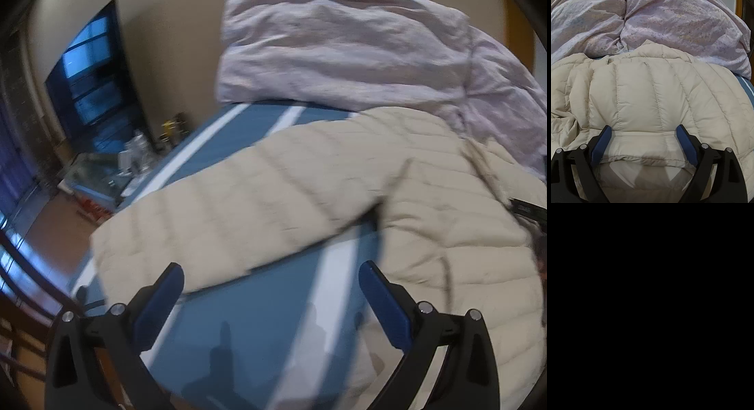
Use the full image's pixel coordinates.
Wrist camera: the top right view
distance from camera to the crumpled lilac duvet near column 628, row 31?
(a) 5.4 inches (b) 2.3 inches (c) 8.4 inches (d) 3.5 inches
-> c
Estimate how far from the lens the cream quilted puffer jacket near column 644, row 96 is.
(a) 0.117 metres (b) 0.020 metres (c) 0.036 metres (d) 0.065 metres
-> a
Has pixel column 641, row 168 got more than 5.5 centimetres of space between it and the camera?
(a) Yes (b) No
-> a
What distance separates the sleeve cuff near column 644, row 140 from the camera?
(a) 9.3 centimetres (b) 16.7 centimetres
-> a
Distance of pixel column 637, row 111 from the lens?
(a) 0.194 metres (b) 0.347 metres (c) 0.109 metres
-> c
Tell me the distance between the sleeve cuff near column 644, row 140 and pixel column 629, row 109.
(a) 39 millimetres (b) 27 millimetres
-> a
